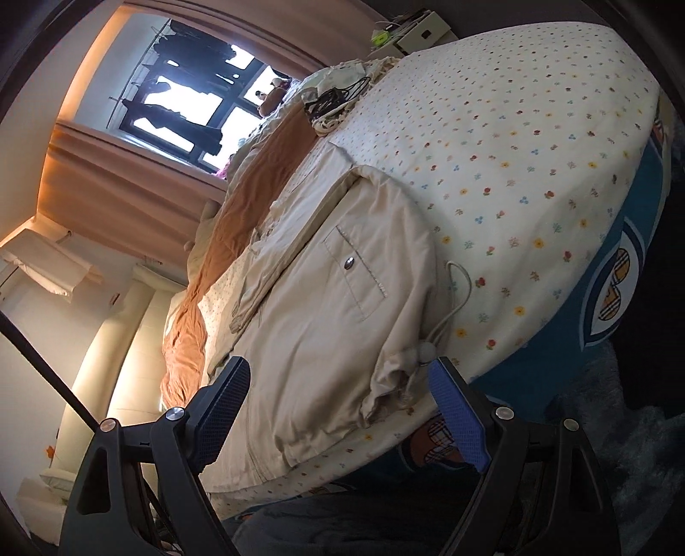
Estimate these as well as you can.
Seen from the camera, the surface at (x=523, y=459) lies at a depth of 4 cm.
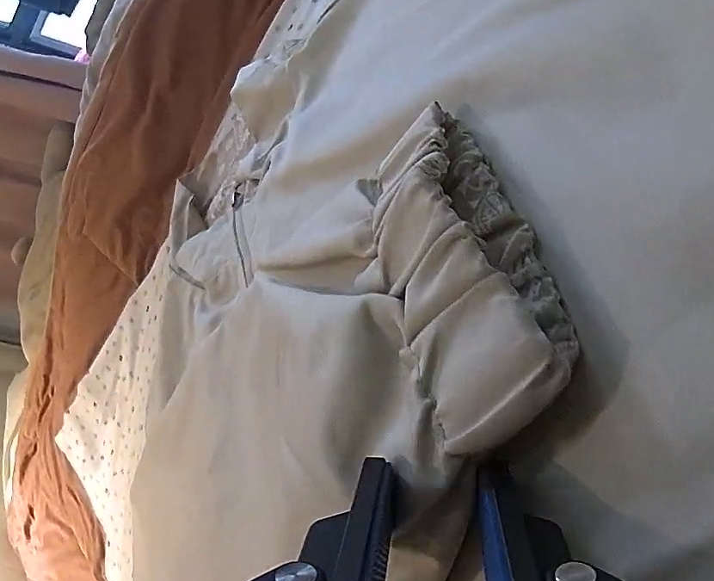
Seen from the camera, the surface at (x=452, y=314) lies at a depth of 11 cm.
